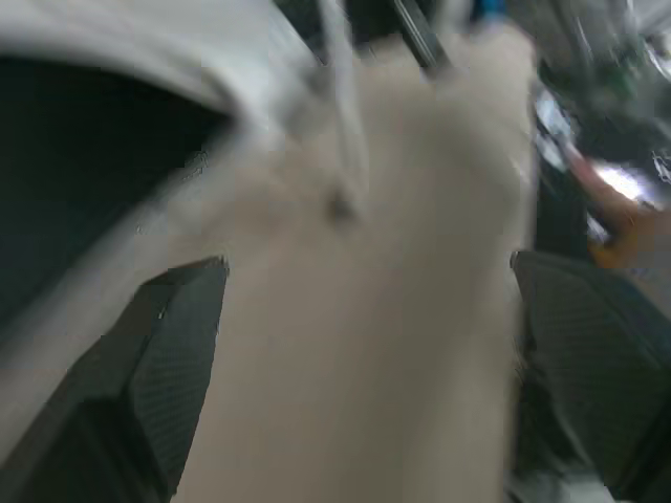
Out of the point at (626,52) and the point at (116,324), the one further from the camera is the point at (626,52).
The camera sees the point at (613,275) at a depth of 0.075 m.
The actual distance between the point at (169,473) and the point at (116,324) is close to 0.025 m.
From where the picture was taken, the point at (356,212) is about 0.229 m away.
